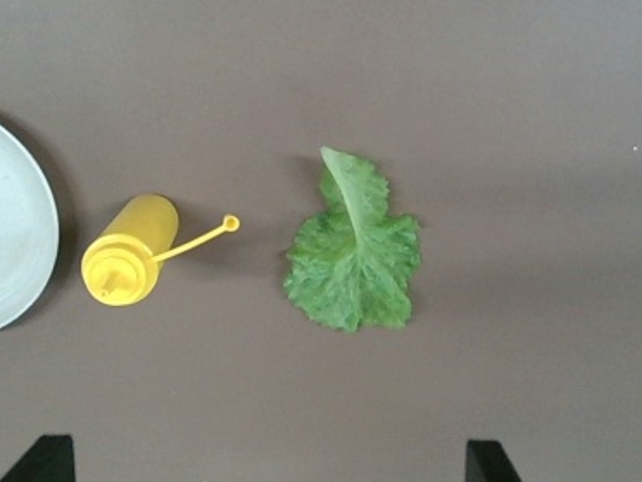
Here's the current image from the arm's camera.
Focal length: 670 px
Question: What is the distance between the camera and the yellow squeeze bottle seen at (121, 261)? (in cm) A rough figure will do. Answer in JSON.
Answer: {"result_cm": 41}

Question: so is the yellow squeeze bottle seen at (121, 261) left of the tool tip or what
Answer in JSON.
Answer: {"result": true}

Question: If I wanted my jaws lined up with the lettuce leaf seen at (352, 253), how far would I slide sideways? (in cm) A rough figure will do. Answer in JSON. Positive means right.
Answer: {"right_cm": 4}

